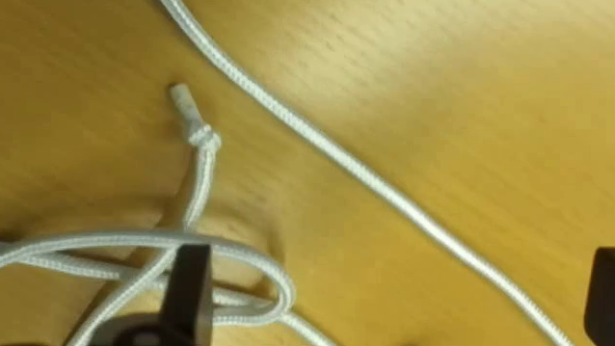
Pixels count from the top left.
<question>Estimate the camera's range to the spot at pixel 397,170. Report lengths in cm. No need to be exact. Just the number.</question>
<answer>27</answer>
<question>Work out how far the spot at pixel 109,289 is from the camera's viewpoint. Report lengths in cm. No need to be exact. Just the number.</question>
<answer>26</answer>
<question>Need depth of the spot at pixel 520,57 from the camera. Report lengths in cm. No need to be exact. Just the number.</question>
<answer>27</answer>
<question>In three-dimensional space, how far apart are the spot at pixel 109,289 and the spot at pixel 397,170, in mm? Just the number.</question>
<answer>117</answer>
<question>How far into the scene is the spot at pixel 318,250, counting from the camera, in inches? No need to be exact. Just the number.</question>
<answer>11</answer>
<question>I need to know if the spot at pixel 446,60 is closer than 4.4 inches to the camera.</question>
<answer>No</answer>
